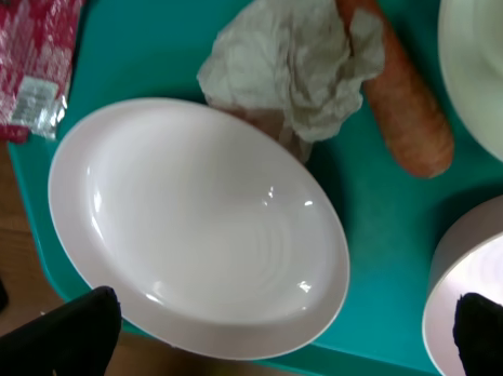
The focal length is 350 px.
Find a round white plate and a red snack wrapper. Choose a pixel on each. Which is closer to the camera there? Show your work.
Round white plate: pixel (197, 225), depth ~ 22.1 cm
Red snack wrapper: pixel (14, 39), depth ~ 17.6 cm
Depths: 17.6 < 22.1
Answer: red snack wrapper
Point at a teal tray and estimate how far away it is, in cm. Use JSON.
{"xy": [151, 28], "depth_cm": 18.2}
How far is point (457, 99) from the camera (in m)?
0.119
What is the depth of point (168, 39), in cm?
18.3
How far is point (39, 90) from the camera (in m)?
0.196
